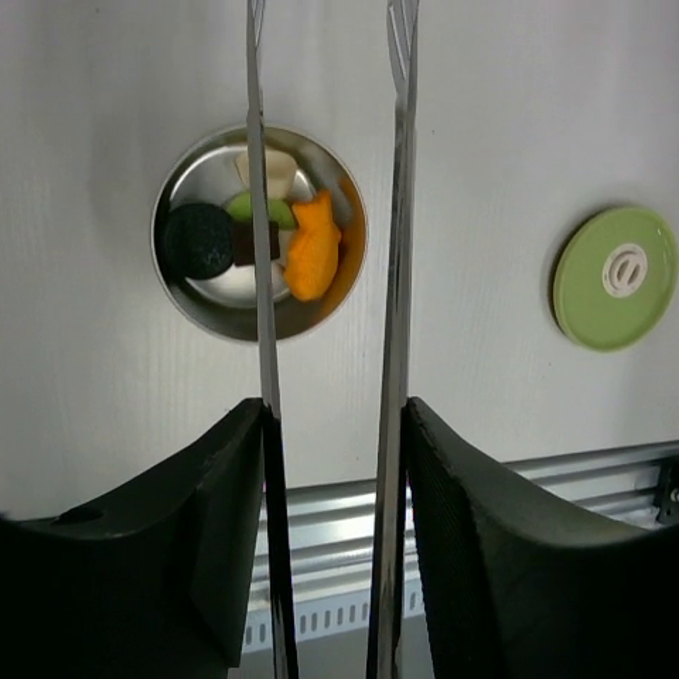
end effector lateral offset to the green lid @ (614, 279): right by 22 centimeters
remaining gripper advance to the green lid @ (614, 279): 24 centimeters
